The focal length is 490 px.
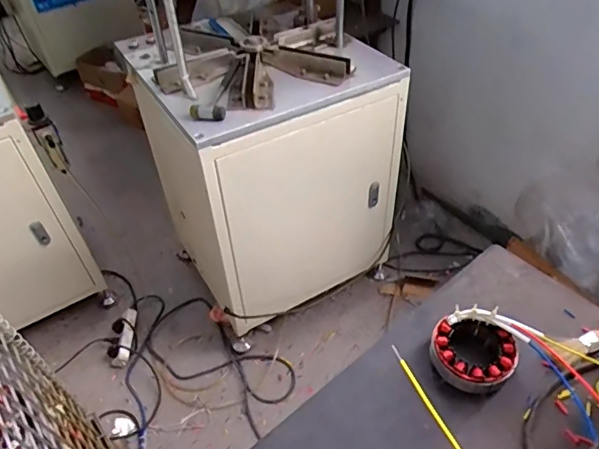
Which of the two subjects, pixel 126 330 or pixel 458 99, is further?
pixel 458 99

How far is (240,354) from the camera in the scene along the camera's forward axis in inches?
57.78

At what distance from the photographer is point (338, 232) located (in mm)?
1358

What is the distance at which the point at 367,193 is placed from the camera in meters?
1.326

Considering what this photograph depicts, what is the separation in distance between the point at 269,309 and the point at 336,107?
597 millimetres

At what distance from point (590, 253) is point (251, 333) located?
0.944 metres

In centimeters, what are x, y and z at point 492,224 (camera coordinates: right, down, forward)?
(65.3, -0.1, 165.4)

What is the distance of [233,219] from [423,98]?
982mm

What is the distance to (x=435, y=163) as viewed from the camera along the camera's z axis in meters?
1.905

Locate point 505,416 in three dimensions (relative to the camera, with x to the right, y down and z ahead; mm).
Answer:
(214, 200, 507)

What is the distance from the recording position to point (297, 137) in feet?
3.577

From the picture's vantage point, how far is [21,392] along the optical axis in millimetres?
860

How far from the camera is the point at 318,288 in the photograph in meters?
1.448

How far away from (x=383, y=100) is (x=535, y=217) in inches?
20.07

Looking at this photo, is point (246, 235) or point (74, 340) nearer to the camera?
point (246, 235)

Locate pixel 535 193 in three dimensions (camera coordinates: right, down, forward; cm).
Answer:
(61.0, -7.9, 125.9)

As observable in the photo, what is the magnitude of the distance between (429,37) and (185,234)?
3.421 ft

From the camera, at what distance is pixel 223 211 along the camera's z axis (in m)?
1.130

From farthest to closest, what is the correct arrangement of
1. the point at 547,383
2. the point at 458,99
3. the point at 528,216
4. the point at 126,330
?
1. the point at 458,99
2. the point at 126,330
3. the point at 528,216
4. the point at 547,383

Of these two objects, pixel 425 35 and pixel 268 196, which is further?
pixel 425 35

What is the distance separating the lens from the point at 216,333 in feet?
4.992

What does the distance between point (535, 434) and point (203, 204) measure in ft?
3.791

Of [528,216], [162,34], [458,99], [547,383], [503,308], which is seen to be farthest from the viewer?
[458,99]
